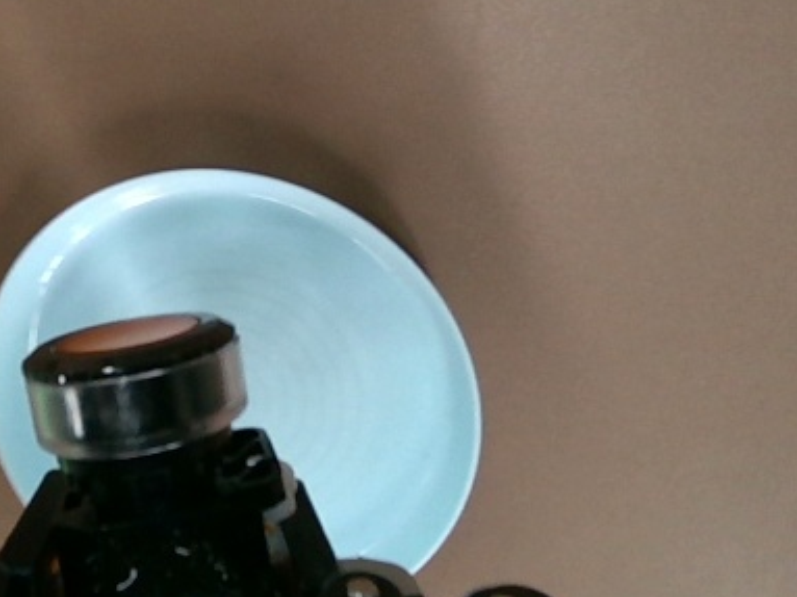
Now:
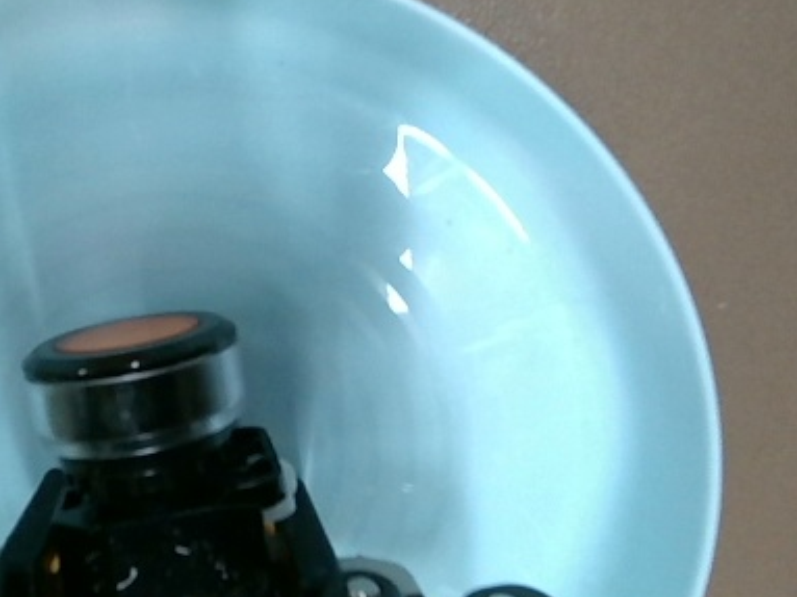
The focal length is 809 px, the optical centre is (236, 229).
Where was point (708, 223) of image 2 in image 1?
[446, 212]
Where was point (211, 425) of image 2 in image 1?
moved
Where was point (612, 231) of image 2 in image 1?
[378, 239]
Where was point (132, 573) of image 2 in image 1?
moved
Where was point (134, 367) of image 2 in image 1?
moved
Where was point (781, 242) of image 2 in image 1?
[488, 211]
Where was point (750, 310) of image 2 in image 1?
[485, 249]
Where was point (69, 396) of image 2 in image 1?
moved
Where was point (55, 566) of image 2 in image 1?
on the gripper
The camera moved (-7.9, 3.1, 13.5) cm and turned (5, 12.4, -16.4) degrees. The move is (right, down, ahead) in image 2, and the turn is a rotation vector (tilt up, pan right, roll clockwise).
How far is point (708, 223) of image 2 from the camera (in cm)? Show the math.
Same point in image 1: (446, 212)
Lens distortion: small
Without the rotation = (446, 212) rotated by (-5, -12.4, 16.4) degrees = (256, 315)
Parallax in x = 256 - 708 = -452 px
Pixels from centre = 256 - 236 = 20 px
Depth = (focal length * move right - pixels from centre * move ahead) / parallax = (809 * (-7.9) - 20 * 13.5) / (-452) = (-6391.1 - 270) / (-452) = -6661.1 / (-452) = 14.7 cm
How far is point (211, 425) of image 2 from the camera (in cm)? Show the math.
Same point in image 1: it moved, so can't triangulate
Depth by eye: about 12.7 cm
